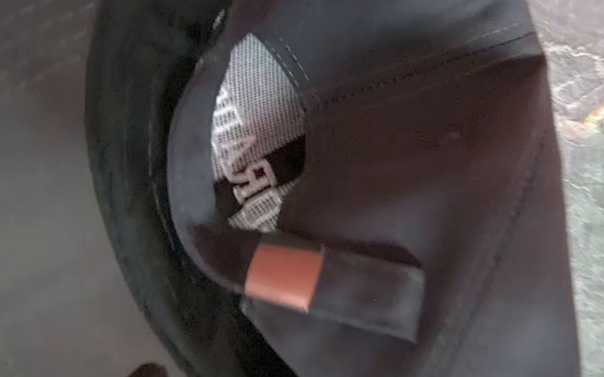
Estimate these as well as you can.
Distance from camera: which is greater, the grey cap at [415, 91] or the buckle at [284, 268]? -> The grey cap
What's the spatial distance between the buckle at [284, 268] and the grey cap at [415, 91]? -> 75 millimeters
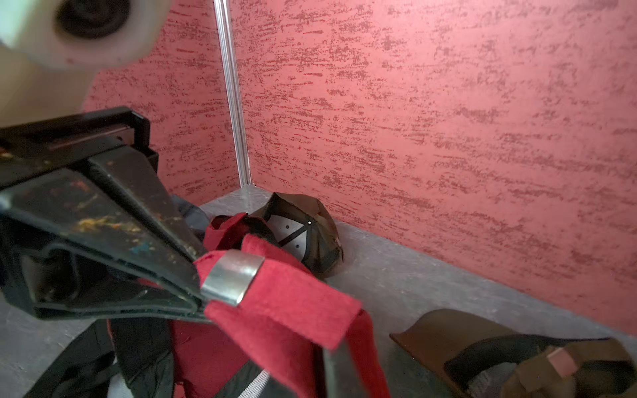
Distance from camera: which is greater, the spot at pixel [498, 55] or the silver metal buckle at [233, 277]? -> The spot at pixel [498, 55]
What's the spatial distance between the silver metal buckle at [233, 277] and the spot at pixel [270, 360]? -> 29 millimeters
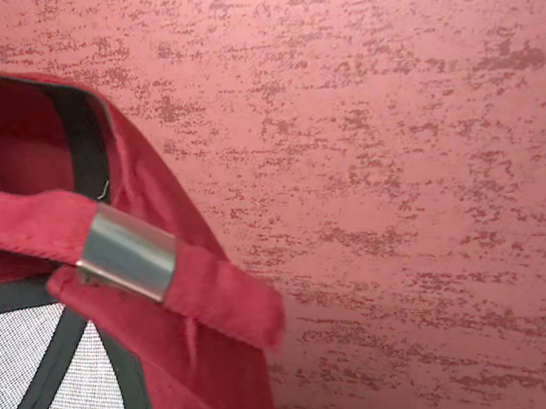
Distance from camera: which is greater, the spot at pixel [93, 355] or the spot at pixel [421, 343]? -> The spot at pixel [421, 343]
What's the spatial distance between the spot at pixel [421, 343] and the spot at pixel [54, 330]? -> 378 millimeters
